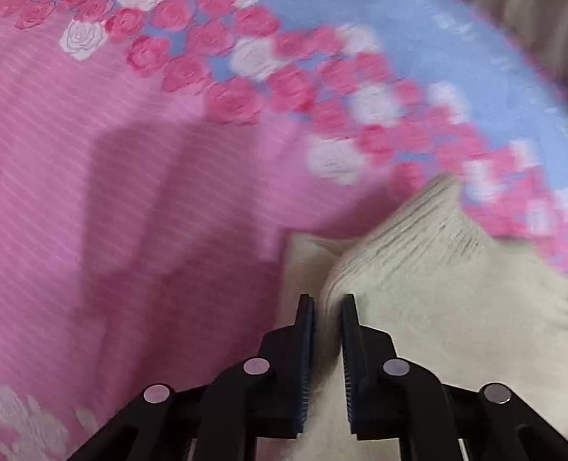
Find the distance between point (537,222) and the camera. Give it in centimeters.
22.9 centimeters
depth of point (144,275)
Give it in centimeters.
14.7 centimeters
Any idea how far point (144,275) is from point (288,73) in centimeters?
14.5 centimeters
